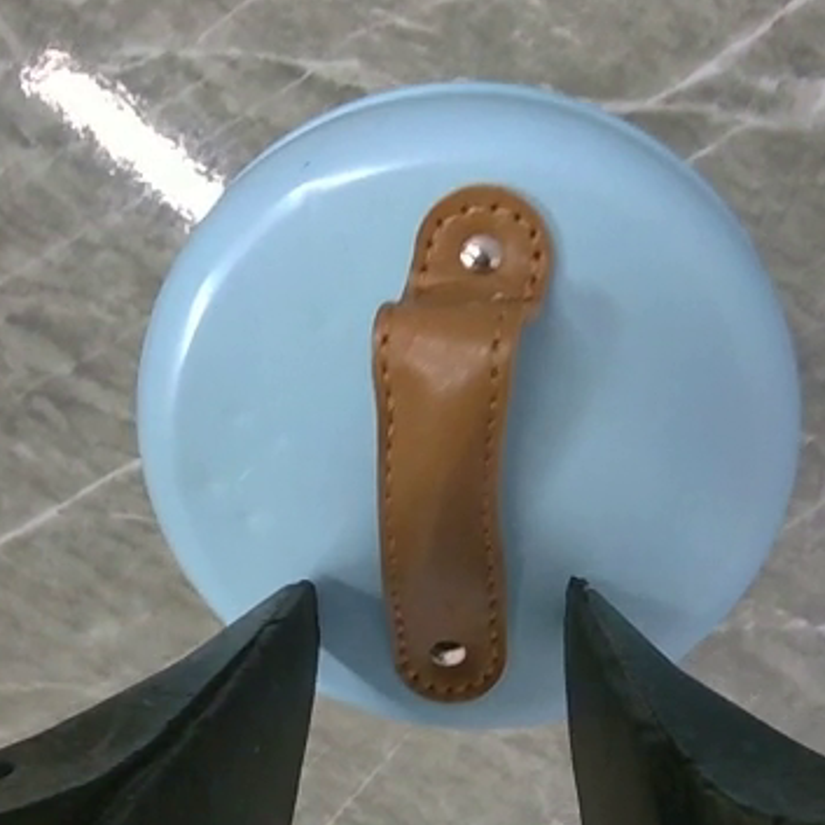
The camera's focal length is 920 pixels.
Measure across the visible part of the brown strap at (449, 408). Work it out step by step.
True span ≈ 7.9 cm
Edge pixels: (418, 690), (474, 188)
Apparent span = √((474 - 418)² + (690 - 188)²) = 505 px
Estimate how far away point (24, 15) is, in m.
0.276
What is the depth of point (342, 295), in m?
0.131
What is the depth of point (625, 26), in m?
0.261
